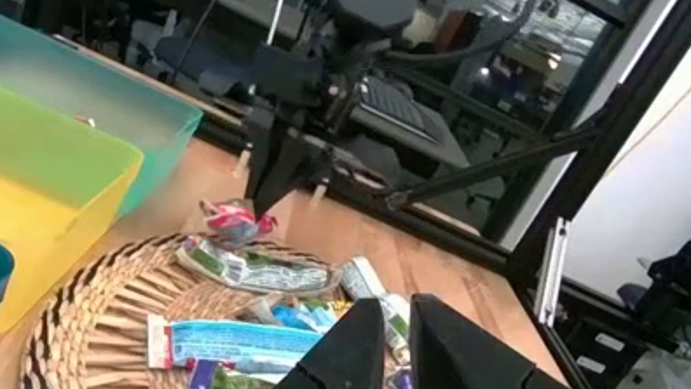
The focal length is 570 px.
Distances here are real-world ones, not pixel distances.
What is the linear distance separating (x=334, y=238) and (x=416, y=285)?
10.5 centimetres

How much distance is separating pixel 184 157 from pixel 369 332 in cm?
59.2

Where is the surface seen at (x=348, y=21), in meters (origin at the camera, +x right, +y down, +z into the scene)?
(0.001, -0.118, 0.394)

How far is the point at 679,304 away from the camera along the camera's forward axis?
817 mm

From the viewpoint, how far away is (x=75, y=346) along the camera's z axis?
0.297 meters

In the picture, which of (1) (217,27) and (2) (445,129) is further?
(2) (445,129)

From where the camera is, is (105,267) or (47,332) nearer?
(47,332)

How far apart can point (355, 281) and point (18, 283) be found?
0.280m

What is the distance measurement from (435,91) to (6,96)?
2.490 m

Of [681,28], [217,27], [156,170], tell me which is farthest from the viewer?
[217,27]

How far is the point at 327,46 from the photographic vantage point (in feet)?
1.378

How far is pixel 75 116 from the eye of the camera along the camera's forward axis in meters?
0.588

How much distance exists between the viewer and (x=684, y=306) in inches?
32.17

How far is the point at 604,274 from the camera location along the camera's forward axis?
2427mm

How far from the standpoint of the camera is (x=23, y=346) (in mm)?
293

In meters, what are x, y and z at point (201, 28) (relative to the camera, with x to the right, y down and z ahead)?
(-0.265, -0.304, 1.043)

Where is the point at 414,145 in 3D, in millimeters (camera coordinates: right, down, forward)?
(127, -90, 1061)

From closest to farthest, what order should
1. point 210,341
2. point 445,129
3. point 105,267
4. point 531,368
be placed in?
point 531,368 → point 210,341 → point 105,267 → point 445,129

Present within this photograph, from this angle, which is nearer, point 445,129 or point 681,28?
point 681,28

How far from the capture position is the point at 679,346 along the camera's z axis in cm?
85.2

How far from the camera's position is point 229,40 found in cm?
104.1

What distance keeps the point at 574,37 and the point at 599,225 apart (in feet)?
3.075

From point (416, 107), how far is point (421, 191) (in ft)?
1.889
